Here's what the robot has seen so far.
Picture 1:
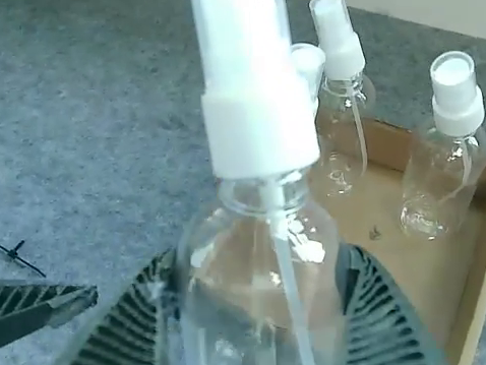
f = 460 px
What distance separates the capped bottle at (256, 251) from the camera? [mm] ~98 millimetres
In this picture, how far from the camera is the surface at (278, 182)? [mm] ~89 millimetres
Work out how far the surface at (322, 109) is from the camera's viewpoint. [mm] ~269 millimetres
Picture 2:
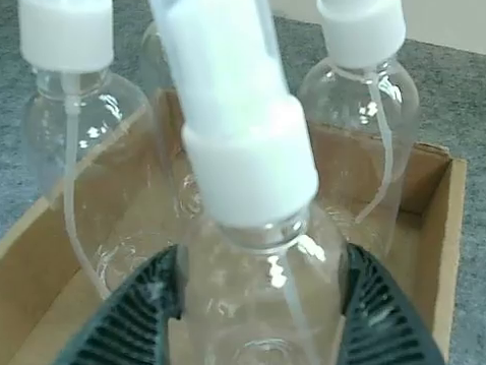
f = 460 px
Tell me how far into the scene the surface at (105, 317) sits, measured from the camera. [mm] ~90 millimetres
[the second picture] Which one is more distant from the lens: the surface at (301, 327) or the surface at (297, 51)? The surface at (297, 51)
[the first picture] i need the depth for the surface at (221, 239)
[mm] ~102 millimetres
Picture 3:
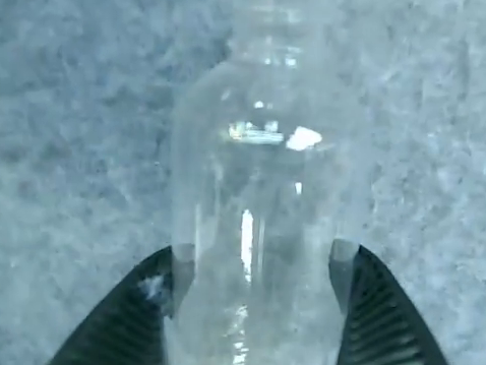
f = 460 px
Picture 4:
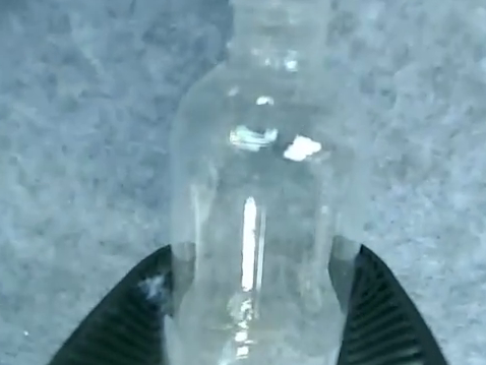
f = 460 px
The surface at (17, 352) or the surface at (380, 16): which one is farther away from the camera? The surface at (17, 352)
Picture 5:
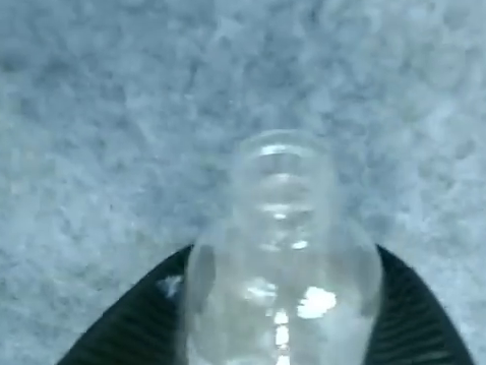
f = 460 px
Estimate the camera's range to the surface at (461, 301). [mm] ~121 millimetres
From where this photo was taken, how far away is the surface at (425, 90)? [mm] ~91 millimetres
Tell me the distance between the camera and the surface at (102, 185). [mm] ~119 millimetres
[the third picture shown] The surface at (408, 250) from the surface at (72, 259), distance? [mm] ~100 millimetres
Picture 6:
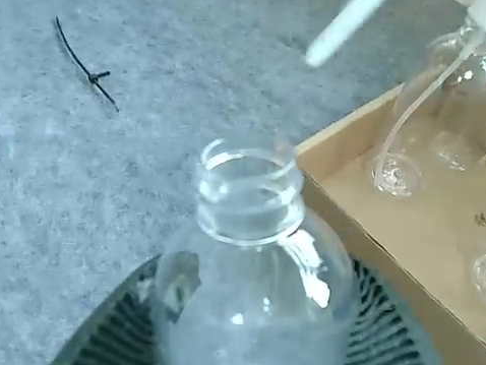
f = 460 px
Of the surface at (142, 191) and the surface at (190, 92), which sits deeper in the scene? The surface at (190, 92)
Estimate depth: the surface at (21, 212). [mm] ~235 millimetres
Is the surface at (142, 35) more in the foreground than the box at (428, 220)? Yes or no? No
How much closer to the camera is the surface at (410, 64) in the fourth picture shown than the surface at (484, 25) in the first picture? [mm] 291 millimetres
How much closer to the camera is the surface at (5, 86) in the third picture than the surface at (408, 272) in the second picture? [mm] 71 millimetres
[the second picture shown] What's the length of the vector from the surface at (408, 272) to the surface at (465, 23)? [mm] ~208 millimetres
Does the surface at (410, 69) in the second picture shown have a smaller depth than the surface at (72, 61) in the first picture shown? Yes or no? Yes
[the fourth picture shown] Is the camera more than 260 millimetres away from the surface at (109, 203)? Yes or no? No
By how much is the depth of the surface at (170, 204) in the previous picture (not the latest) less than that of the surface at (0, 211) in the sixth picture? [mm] 116 millimetres
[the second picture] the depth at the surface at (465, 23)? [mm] ~311 millimetres
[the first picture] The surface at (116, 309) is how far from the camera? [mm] ~93 millimetres
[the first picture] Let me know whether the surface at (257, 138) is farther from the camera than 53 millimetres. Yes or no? Yes
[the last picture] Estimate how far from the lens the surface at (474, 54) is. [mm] ~198 millimetres
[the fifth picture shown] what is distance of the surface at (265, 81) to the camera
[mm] ~96 millimetres
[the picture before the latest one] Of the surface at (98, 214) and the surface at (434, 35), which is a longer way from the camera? The surface at (98, 214)
